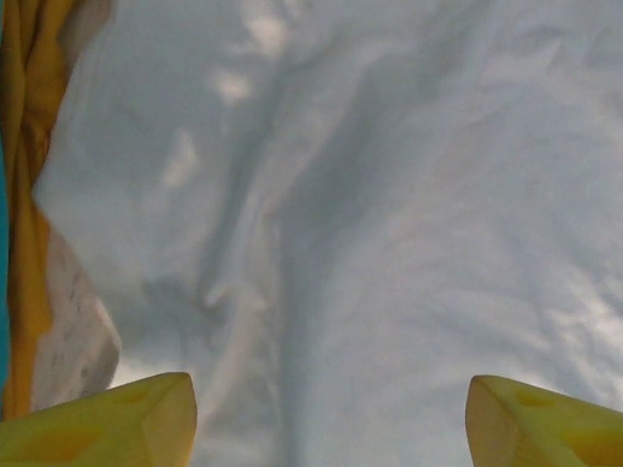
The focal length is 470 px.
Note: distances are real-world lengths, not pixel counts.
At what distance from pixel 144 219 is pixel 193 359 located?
64mm

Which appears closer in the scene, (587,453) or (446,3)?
(587,453)

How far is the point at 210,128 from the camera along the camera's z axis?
0.21 metres

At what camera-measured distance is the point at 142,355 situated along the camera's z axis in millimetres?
202

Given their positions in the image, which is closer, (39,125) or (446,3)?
(39,125)

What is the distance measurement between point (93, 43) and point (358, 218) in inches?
5.46

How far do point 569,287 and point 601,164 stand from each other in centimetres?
6.6

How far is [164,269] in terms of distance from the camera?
0.670 ft

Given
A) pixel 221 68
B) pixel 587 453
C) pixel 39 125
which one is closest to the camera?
pixel 587 453

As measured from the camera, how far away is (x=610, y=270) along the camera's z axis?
23.7cm

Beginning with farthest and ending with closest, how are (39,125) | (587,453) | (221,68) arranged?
(221,68) > (39,125) > (587,453)

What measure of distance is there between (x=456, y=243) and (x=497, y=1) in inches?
4.89

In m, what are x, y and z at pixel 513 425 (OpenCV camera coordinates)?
(0.031, 0.030, 0.072)

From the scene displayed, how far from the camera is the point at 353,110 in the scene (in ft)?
0.72

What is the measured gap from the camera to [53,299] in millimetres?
197

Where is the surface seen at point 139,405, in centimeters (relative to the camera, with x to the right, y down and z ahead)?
(-2.8, 2.8, 7.8)

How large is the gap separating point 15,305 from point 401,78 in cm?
19.0

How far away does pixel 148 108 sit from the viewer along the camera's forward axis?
0.671 feet

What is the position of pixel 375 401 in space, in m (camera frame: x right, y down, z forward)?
(0.030, 0.078, 0.217)

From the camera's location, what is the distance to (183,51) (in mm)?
207

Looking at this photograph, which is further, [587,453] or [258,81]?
[258,81]

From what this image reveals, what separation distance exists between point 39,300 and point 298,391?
114 mm

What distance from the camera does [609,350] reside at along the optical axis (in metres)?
0.24
